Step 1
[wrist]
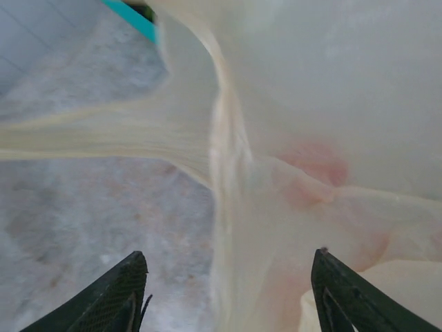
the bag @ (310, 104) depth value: 0.272 meters
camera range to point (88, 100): 0.407 meters
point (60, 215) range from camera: 0.339 meters
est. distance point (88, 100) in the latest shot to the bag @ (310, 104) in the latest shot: 0.325 meters
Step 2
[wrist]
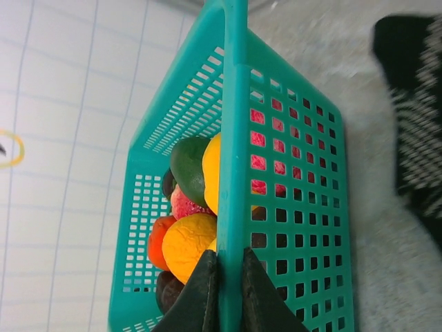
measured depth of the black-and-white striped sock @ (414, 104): 0.145 meters
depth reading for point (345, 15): 0.203 meters
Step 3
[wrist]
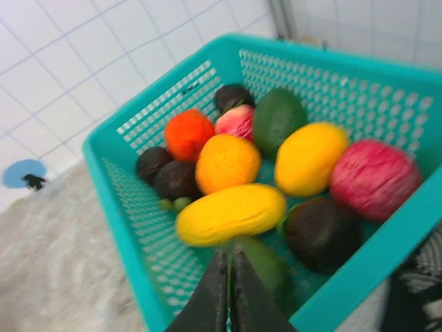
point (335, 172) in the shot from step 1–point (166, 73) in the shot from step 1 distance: 0.257 meters
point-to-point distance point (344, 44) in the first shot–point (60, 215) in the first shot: 0.383 meters
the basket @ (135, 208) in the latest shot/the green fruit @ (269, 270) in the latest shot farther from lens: the basket
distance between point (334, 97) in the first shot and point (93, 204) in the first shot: 0.297 meters
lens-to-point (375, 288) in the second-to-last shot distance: 0.153 meters
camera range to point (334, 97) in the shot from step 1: 0.264 meters
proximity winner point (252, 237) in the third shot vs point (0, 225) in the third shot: point (252, 237) in the third shot
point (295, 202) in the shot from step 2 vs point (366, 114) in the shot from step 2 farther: point (366, 114) in the shot from step 2
